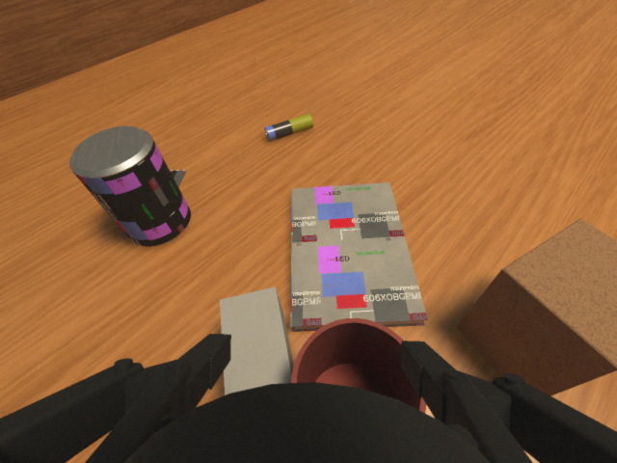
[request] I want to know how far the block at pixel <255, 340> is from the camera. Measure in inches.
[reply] 8.7
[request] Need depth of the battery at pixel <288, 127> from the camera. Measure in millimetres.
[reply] 451
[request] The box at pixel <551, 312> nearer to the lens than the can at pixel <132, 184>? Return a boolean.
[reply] True
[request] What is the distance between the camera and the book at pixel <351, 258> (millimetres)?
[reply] 311
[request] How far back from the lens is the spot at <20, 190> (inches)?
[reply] 16.8
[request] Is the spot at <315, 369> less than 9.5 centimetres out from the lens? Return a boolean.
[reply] False
